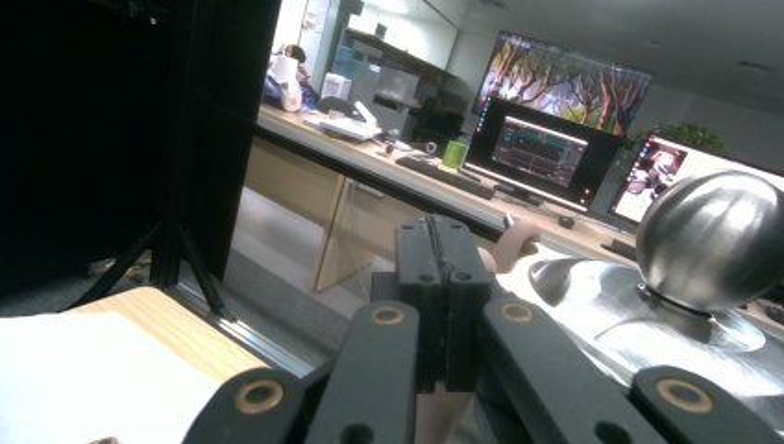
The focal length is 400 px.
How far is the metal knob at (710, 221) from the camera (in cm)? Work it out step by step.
Actual size ≈ 3.4 cm
Edge pixels: (710, 172), (710, 311)
Size in the image = 311 − 172 = 139 px
Depth = focal length × actual size / size in the image = 400 × 3.4 / 139 = 9.8 cm
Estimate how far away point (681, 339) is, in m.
0.09
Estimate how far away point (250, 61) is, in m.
1.25
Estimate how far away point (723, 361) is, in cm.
9.1
